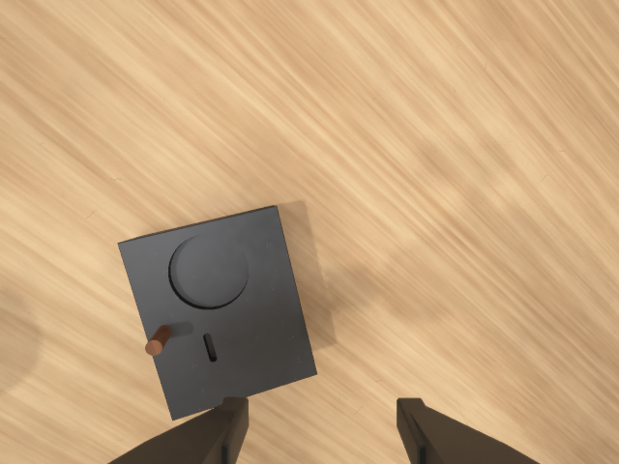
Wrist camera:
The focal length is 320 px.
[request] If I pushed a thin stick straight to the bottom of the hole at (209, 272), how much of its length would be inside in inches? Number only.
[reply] 0.2
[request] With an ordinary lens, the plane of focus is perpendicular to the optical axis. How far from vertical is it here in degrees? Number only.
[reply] 79
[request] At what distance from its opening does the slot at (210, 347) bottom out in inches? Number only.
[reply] 0.2
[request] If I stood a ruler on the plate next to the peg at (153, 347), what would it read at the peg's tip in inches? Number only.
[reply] 0.8
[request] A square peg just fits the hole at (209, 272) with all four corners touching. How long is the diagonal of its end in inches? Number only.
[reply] 1.6
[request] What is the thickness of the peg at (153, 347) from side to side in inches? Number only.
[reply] 0.3
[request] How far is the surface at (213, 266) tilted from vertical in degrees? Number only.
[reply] 90
